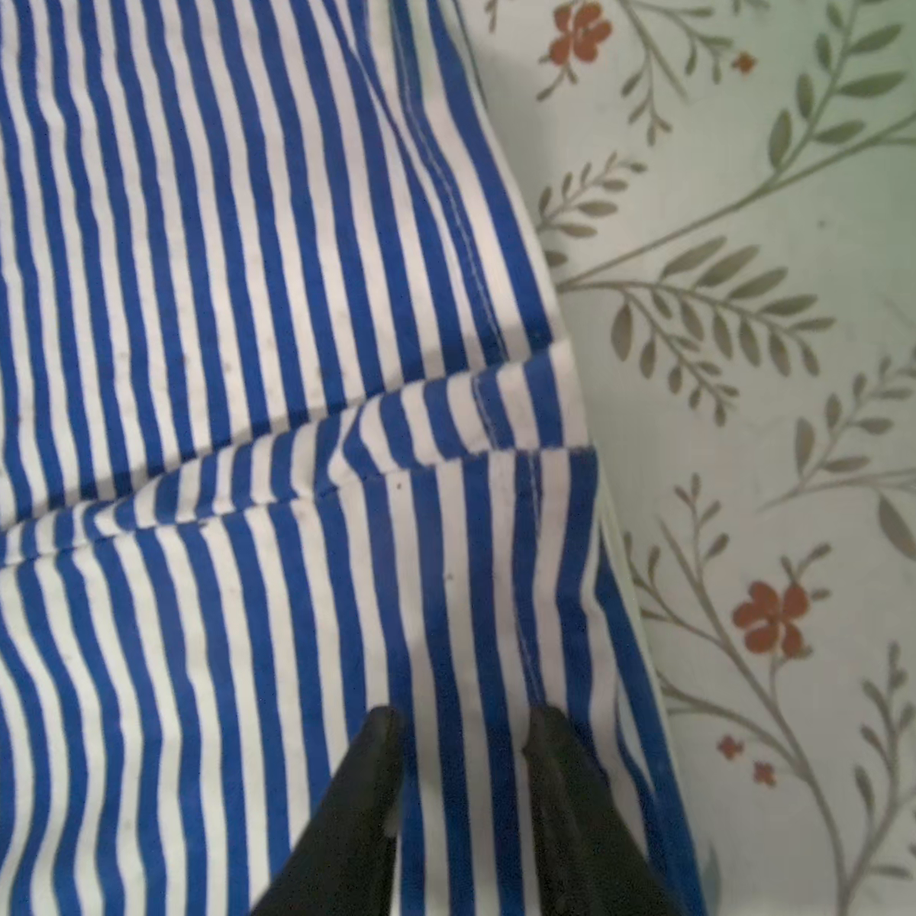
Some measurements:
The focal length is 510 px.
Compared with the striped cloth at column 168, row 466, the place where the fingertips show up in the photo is lower.
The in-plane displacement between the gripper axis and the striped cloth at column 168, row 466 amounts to 66 mm left and 32 mm up.
